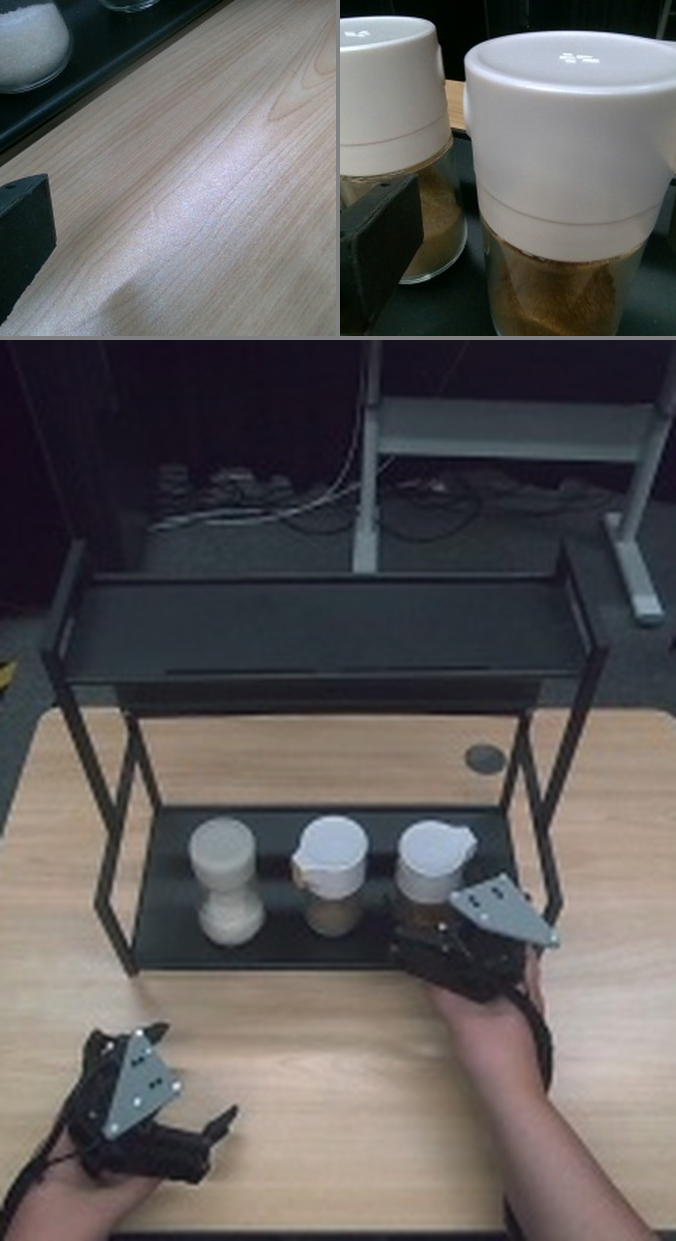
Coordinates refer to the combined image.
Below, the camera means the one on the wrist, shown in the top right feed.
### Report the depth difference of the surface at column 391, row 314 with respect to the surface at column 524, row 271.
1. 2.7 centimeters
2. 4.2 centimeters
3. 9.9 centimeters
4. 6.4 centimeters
4.

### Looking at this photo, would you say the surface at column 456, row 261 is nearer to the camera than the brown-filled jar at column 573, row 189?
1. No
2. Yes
1.

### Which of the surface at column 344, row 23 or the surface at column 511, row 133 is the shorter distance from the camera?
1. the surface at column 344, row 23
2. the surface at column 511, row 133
2.

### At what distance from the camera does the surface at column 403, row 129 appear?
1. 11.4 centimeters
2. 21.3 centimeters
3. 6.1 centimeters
1.

